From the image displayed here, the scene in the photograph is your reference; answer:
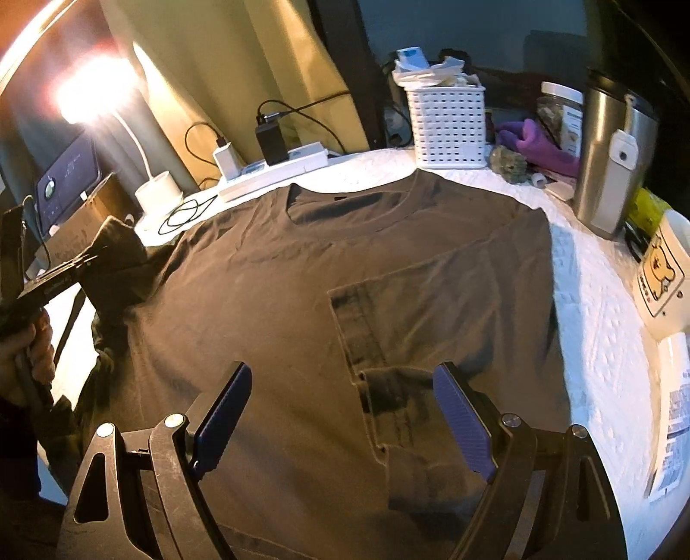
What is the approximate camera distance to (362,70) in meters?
0.272

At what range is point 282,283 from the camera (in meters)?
0.226

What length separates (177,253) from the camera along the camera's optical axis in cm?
29.1

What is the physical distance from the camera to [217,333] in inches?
8.17

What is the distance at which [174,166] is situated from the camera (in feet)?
1.357

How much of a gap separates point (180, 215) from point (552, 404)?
0.552m

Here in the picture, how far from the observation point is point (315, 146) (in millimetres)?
389

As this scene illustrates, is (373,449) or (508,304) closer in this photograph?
(373,449)

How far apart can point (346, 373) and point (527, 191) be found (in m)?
0.288

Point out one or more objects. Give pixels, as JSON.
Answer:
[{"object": "white cloth", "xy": [594, 310]}]

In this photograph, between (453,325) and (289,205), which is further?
(289,205)

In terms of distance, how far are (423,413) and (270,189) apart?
36.8cm

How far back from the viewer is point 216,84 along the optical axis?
0.288m

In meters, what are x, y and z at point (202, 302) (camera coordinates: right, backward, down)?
(-0.137, -0.237, 0.007)

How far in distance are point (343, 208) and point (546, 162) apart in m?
0.268

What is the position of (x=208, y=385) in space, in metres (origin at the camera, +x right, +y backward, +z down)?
(-0.101, -0.175, 0.069)

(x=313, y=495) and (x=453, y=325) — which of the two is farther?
(x=453, y=325)

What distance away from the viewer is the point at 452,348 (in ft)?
0.494
